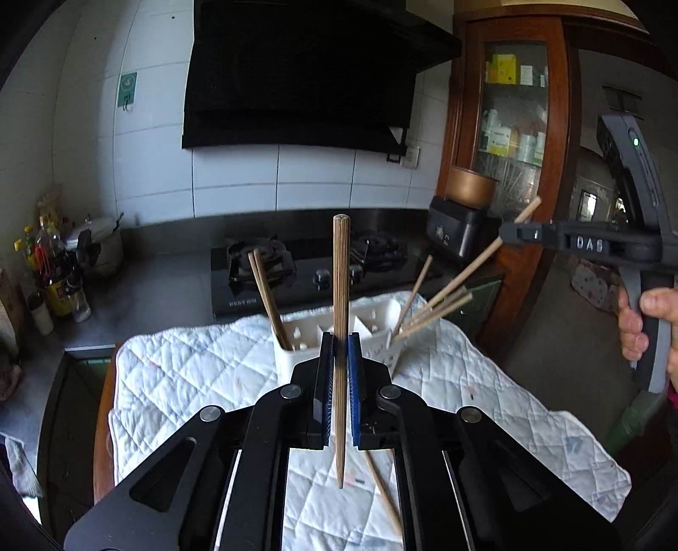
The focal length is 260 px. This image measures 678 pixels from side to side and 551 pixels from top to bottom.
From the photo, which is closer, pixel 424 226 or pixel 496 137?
pixel 496 137

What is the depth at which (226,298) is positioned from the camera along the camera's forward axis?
2.078 ft

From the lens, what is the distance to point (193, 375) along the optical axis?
1.247ft

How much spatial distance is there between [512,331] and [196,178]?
1.528 metres

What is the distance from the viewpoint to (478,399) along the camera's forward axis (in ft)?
1.285

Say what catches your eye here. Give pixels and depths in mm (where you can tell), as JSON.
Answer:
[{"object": "dark wooden chopstick", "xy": [340, 296]}, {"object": "wooden cabinet", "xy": [509, 127], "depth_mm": 899}, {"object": "white utensil caddy", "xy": [295, 353], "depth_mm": 285}]

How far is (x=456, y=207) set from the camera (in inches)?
36.77

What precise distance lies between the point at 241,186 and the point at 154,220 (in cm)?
37.3

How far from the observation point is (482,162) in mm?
1087

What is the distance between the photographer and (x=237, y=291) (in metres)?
0.668

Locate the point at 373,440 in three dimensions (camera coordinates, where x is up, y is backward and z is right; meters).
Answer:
(-0.047, -0.063, 0.009)

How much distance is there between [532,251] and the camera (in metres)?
0.892

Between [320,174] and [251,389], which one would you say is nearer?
[251,389]

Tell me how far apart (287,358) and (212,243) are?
2.607ft

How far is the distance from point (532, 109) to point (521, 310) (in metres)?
0.945

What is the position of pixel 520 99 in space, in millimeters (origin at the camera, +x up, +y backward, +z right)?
(810, -792, 825)

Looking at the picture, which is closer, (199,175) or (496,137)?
(199,175)

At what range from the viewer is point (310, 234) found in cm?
109.2
